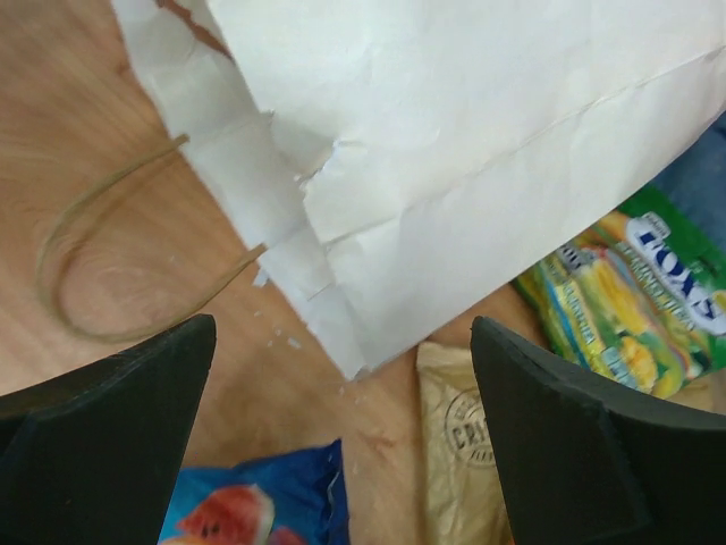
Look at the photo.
**Question:** Looking from the camera, where would a wedge on the tan packet @ <465, 500> stop it from drifting sideways into the green packet @ <629, 298>, right or left?
**Answer:** right

**Question:** Putting the tan packet @ <465, 500> and the green packet @ <629, 298> in a lunchbox without changing their sideways order in the image, on which side does the green packet @ <629, 298> end up: left or right?
**Answer:** right

**Question:** Starting a slow upward pan at the bottom of the picture, which would a viewer see before the other: the tan packet @ <465, 500> or the green packet @ <629, 298>?
**Answer:** the tan packet

